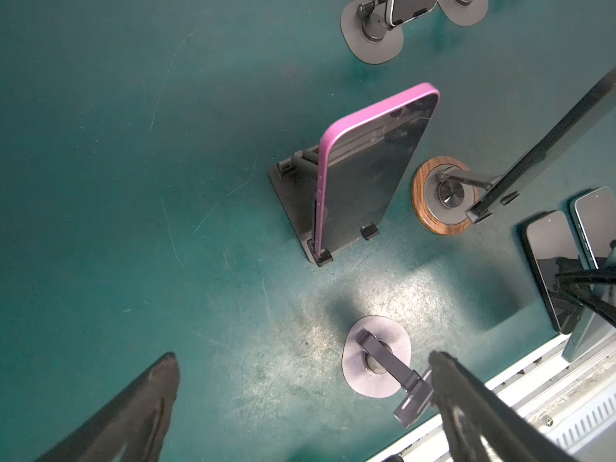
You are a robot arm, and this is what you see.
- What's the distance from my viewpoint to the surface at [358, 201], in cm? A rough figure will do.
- Around 19 cm
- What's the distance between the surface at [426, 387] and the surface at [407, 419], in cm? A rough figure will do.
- Around 3 cm
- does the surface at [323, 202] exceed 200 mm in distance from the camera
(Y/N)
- N
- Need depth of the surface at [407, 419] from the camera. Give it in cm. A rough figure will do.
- Around 22 cm
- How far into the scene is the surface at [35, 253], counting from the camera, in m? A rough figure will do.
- Around 0.24 m
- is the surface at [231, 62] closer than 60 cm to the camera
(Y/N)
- Y
